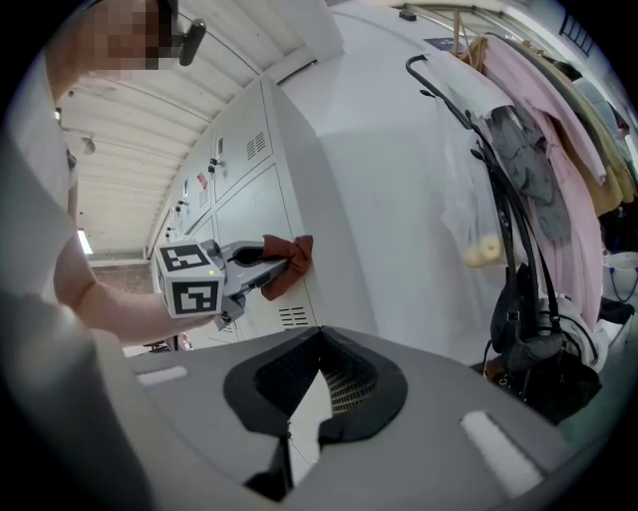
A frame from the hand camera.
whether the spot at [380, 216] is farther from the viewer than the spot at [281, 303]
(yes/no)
Yes.

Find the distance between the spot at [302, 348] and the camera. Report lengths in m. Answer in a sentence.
In this image, the depth of the spot at [302, 348] is roughly 0.081 m.

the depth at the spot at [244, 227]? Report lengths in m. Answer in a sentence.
The spot at [244, 227] appears at a camera distance of 0.349 m.

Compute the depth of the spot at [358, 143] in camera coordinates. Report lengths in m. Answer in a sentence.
The distance between the camera and the spot at [358, 143] comes out to 0.633 m.

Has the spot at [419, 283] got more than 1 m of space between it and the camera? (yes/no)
No.

